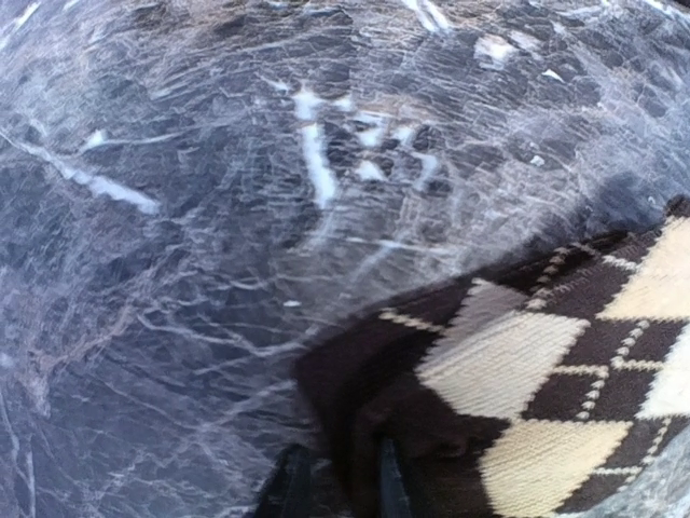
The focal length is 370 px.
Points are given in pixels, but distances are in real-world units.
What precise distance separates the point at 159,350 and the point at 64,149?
0.09 meters

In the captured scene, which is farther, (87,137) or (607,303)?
(87,137)

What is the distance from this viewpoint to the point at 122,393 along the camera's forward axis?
0.340 ft

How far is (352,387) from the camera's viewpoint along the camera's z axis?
3.81 inches

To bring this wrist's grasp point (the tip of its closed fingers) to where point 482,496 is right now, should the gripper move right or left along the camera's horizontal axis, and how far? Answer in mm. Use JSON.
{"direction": "right", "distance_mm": 38}

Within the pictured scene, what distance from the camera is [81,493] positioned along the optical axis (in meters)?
0.10

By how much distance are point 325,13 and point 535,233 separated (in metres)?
0.10

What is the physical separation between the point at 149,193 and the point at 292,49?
0.07m

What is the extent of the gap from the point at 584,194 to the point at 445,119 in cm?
5.1

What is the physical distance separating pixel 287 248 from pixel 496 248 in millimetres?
60

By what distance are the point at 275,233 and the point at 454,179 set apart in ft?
0.18

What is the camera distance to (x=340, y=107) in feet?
0.35

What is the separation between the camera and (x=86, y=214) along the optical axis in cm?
10.9

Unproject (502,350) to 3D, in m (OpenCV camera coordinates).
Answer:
(0.044, 0.023, 0.088)

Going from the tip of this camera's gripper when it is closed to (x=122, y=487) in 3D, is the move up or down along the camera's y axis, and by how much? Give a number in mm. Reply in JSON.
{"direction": "down", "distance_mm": 30}

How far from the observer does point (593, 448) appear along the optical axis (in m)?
0.08

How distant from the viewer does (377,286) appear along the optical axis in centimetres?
10.1

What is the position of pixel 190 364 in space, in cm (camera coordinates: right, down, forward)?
(-4.4, 3.1, 10.3)

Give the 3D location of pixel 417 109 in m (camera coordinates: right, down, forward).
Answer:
(0.025, -0.046, 0.104)

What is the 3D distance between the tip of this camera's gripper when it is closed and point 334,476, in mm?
15

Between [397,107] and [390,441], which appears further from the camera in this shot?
[397,107]

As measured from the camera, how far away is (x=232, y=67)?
109 mm

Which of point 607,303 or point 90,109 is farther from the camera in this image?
point 90,109

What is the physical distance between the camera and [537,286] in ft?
0.31

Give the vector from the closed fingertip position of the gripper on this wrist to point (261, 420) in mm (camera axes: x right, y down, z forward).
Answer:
(-24, -5, 10)
